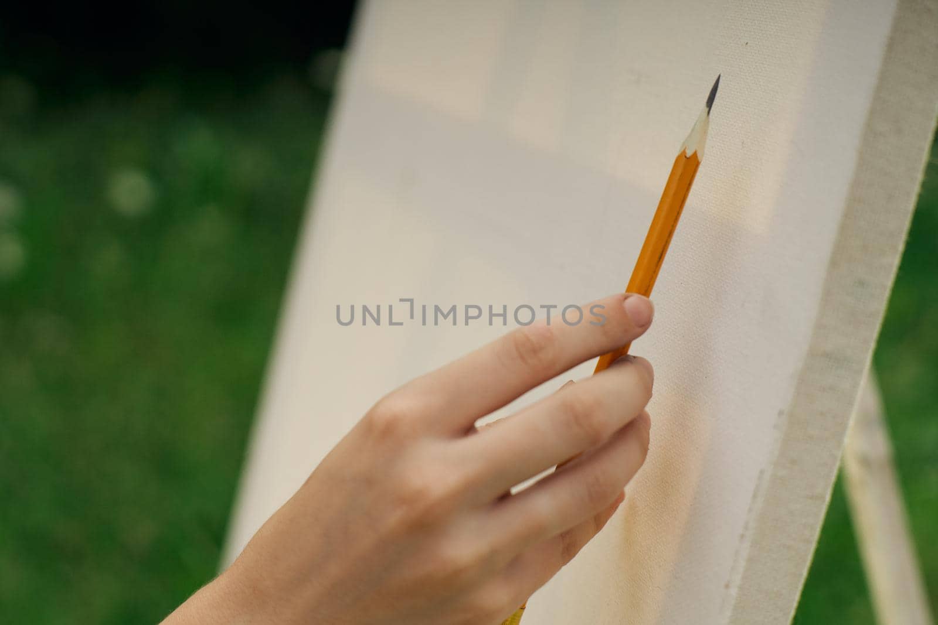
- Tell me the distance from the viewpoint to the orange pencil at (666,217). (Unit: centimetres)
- 40.2 cm
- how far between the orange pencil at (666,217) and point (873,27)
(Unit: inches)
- 3.1 in
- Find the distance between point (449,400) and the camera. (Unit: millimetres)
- 396 mm
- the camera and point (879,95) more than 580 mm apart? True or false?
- false
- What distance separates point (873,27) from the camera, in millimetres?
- 374 mm
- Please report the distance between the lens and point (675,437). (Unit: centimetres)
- 43.3 cm
